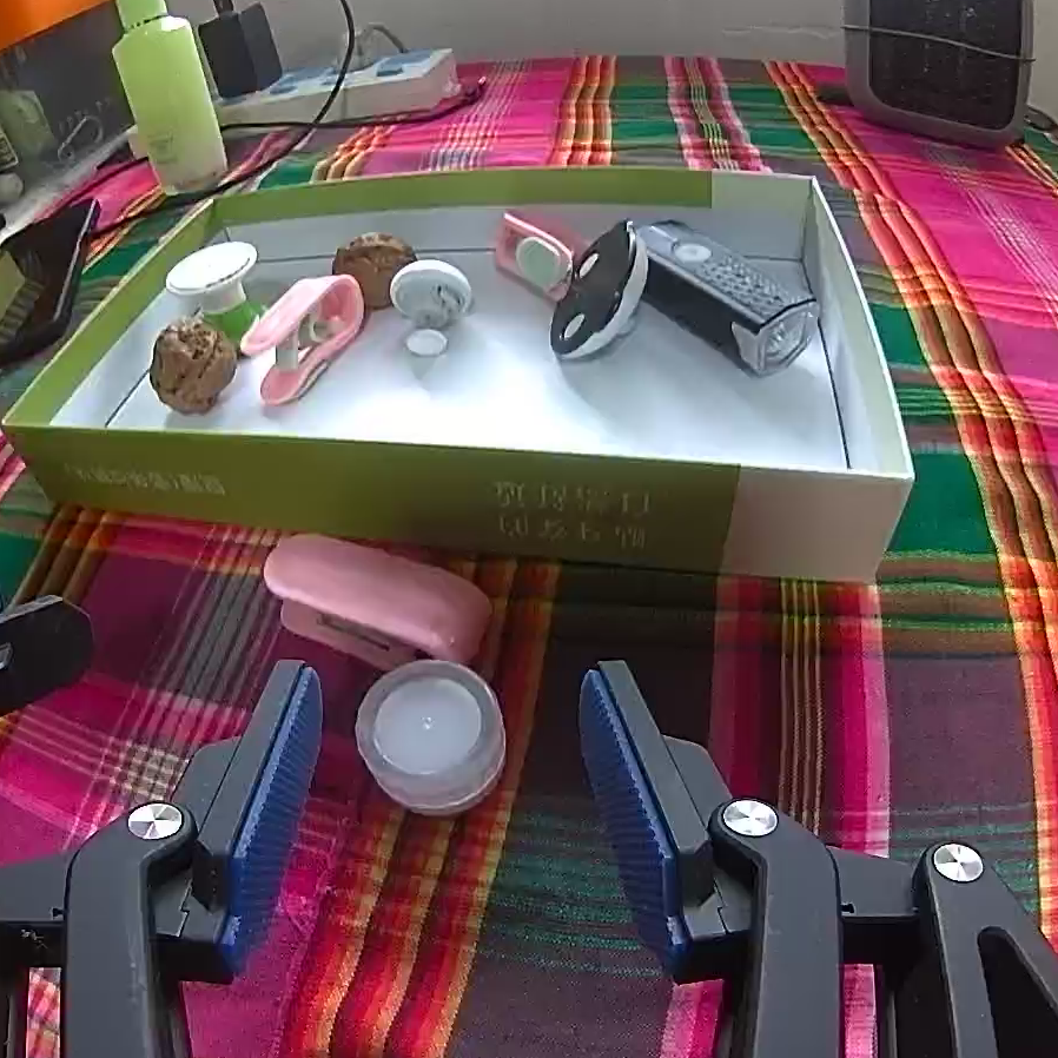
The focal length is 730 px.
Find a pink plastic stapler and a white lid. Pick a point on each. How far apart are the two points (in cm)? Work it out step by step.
Pink plastic stapler: at (377, 608), depth ≈ 14.3 cm
White lid: at (430, 734), depth ≈ 12.6 cm
Gap across the image ≈ 2.3 cm
Depth gap = 14.3 − 12.6 = 1.7 cm
Straight-line distance = √(gap across the image² + depth gap²) = √(2.3² + 1.7²) = 2.9 cm
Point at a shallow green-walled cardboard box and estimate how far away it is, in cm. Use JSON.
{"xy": [449, 488], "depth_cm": 15.7}
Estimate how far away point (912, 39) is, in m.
0.276
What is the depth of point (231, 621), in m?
0.174
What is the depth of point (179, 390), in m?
0.215
